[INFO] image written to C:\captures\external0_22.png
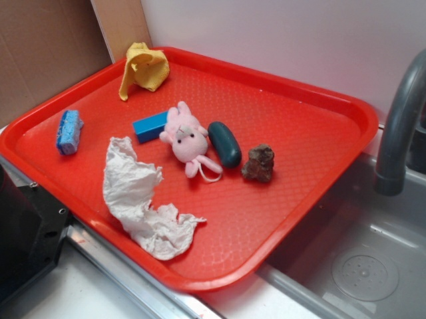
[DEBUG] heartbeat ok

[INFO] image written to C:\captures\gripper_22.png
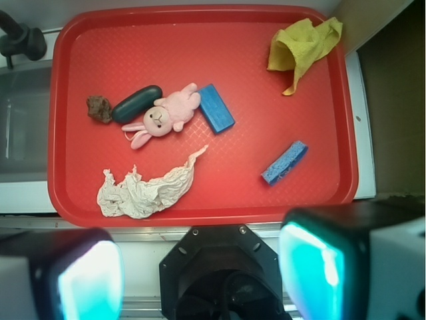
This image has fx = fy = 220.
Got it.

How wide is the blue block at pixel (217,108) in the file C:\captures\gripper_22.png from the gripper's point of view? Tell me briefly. About 3.1 centimetres, judging by the image.
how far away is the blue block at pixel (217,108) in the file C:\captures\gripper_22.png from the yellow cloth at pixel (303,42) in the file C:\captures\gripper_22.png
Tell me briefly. roughly 12.9 centimetres
